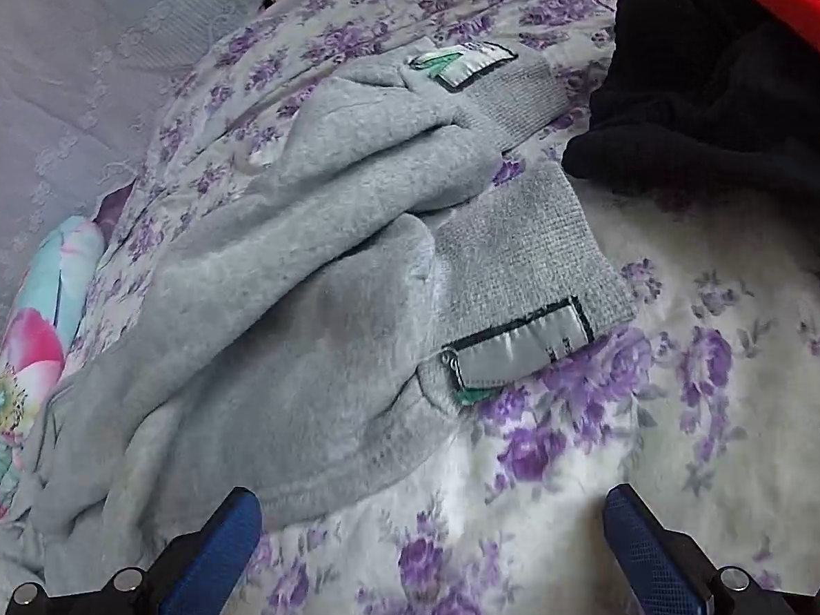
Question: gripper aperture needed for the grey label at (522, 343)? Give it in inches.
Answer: ~0.7 in

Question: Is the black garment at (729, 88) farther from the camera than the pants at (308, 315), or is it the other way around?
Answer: the pants

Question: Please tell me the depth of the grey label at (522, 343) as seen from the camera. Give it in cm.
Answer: ~12.3 cm

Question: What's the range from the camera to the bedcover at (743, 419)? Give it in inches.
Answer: ~3.6 in

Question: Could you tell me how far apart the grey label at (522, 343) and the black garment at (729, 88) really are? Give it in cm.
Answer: ~11.8 cm

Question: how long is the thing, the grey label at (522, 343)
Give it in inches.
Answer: ~1.8 in

